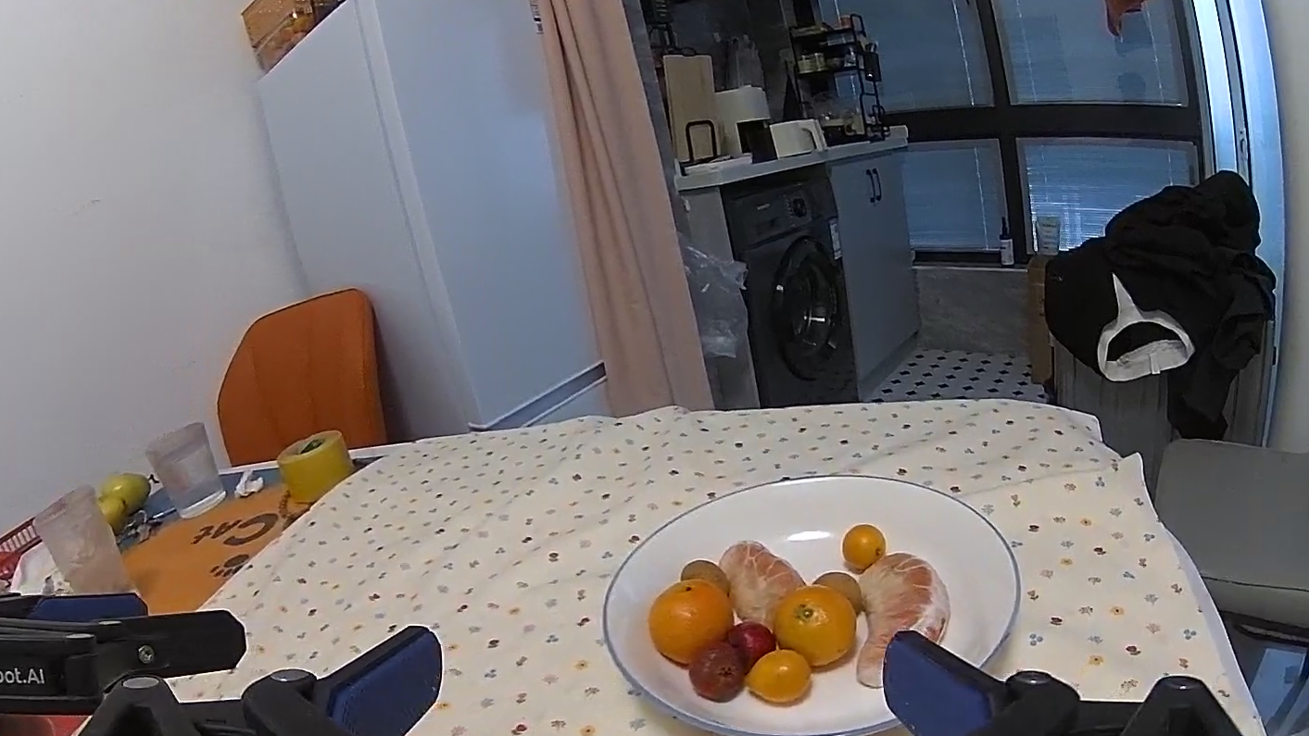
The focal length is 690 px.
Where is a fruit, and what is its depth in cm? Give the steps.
Position in the image: (798, 613)
Edges: (796, 652), (840, 591)
Apparent size = √((840 − 796)² + (652 − 591)²) = 75 px
Physical size ≈ 3.5 cm
Depth = focal length × physical size ÷ apparent size = 690 × 3.5 ÷ 75 = 32.2 cm
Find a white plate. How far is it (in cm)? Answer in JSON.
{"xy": [964, 534], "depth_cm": 34.3}
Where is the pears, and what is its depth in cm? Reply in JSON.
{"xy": [123, 490], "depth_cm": 76.5}
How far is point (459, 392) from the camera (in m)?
1.201
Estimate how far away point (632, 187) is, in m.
1.341
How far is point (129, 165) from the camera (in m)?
1.017
